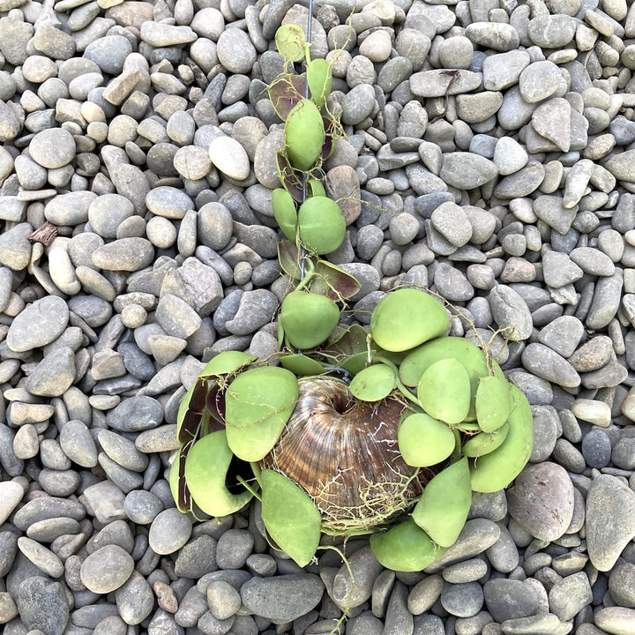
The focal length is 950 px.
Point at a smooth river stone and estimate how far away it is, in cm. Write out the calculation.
Pixel: (542, 500)
Edges: (539, 463), (547, 541)
Span in the image = √((547 − 539)² + (541 − 463)²) = 78 px
True span ≈ 5.1 cm
Depth = focal length × true span ÷ span in the image = 950 × 5.1 ÷ 78 = 62.1 cm
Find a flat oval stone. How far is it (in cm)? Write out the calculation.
Pixel: (282, 595)
Edges: (242, 600), (323, 592)
Span in the image = √((323 − 242)² + (600 − 592)²) = 81 px
True span ≈ 5.2 cm
Depth = focal length × true span ÷ span in the image = 950 × 5.2 ÷ 81 = 61.0 cm
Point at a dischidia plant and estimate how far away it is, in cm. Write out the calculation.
Pixel: (347, 386)
Edges: (280, 29), (391, 567)
Span in the image = √((391 − 280)² + (567 − 29)²) = 549 px
True span ≈ 33.3 cm
Depth = focal length × true span ÷ span in the image = 950 × 33.3 ÷ 549 = 57.6 cm
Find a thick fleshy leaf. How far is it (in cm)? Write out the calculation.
Pixel: (508, 451)
Edges: (486, 491), (528, 401)
Span in the image = √((528 − 486)² + (491 − 401)²) = 99 px
True span ≈ 6.0 cm
Depth = focal length × true span ÷ span in the image = 950 × 6.0 ÷ 99 = 57.6 cm
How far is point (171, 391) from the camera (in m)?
0.67
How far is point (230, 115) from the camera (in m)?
0.74
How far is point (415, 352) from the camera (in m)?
0.58
